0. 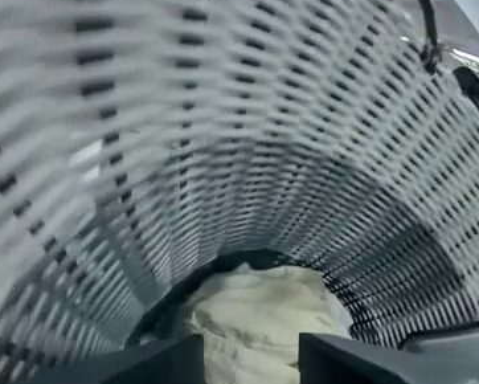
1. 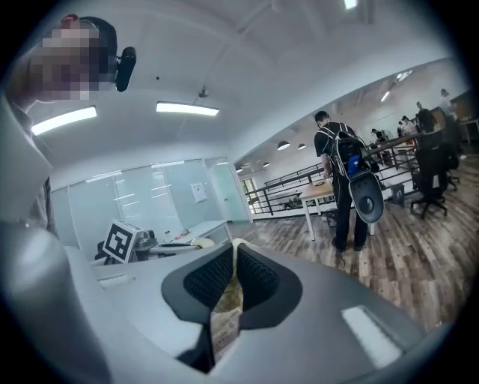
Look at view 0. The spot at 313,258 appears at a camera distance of 26.5 cm.
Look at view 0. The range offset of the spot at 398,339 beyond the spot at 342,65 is 7.1 cm.
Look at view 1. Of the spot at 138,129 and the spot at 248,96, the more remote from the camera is the spot at 248,96.
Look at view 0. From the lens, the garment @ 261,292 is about 21.5 cm away.
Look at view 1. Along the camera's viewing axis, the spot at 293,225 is 227.5 cm out.
